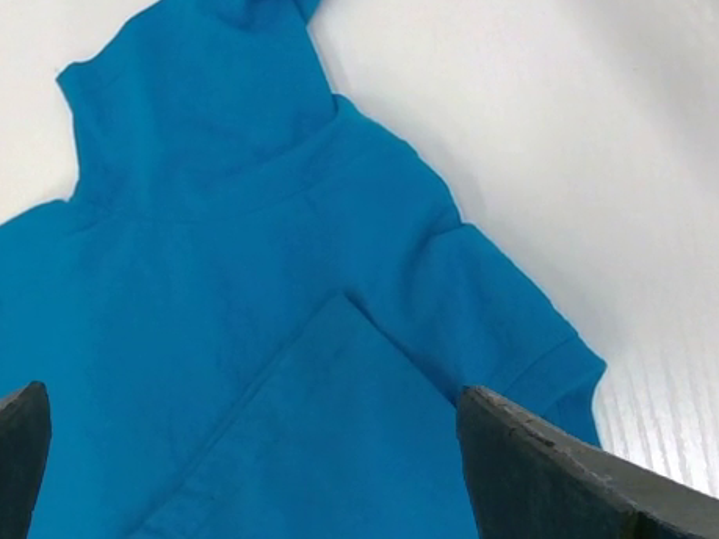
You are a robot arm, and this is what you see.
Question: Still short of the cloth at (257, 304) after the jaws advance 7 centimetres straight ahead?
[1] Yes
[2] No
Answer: [1] Yes

